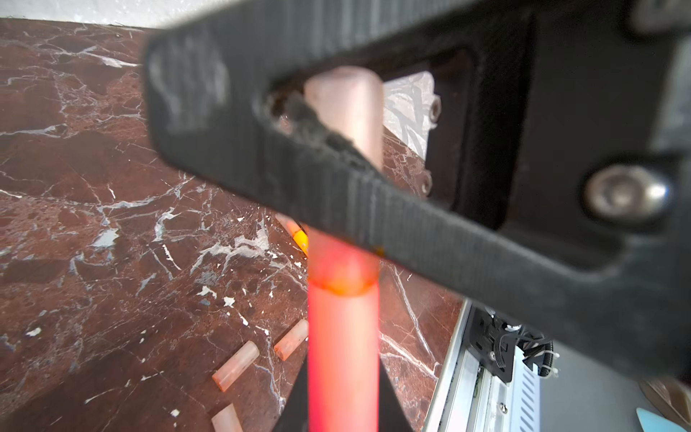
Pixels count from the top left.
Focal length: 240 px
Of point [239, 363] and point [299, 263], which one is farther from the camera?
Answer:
From the camera's viewpoint, the farther of point [299, 263] and point [239, 363] is point [299, 263].
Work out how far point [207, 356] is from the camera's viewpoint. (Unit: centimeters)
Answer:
The distance from the camera to point [207, 356] is 20.6 cm.
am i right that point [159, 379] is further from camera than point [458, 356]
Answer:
No.
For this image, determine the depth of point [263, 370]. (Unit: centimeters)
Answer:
Point [263, 370] lies at roughly 21.7 cm from the camera.
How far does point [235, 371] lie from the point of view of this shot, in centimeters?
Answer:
Point [235, 371] has a depth from the camera of 20.0 cm.
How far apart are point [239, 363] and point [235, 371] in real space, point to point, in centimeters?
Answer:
Straight-line distance, point [239, 363] to point [235, 371]: 0.6 cm.
